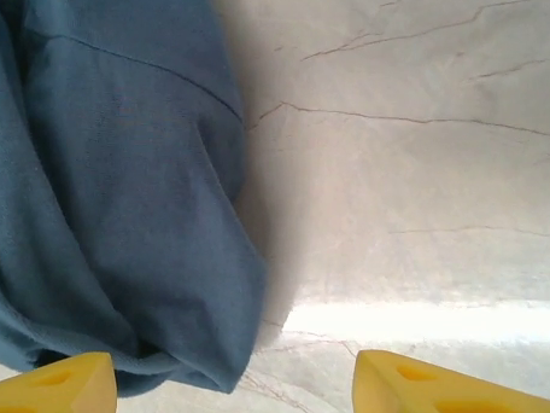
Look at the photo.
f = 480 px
Operator: Give the lateral move that would center the gripper on the blue cloth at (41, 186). Reply in plain English.
Robot: Close to 5.8 cm to the left.
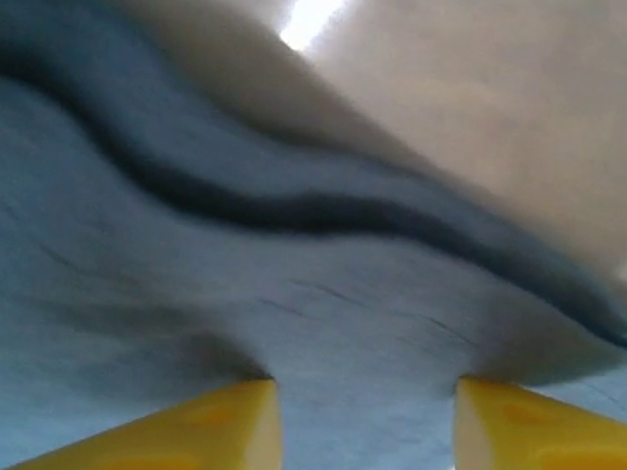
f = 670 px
Operator: Give the lateral move that would center the gripper on the blue cloth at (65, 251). Reply in plain English.
Robot: Close to 2.7 cm to the left.
